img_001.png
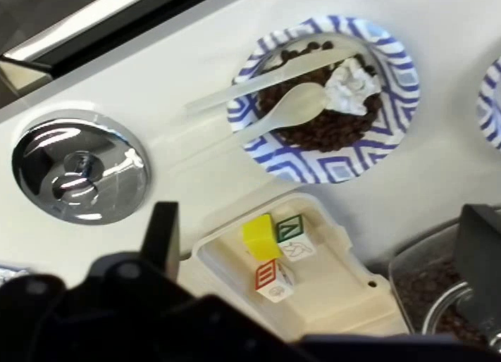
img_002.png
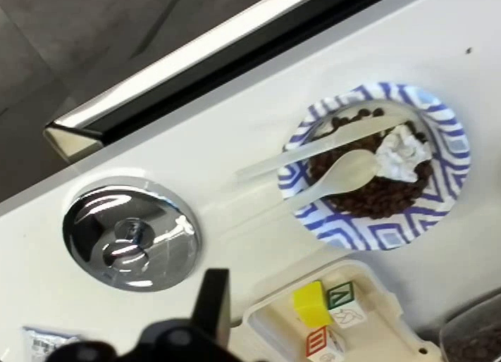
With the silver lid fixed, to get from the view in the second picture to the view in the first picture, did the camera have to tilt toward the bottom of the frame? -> Yes
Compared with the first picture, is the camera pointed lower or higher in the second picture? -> Higher
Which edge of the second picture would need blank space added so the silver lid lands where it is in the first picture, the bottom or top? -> Bottom
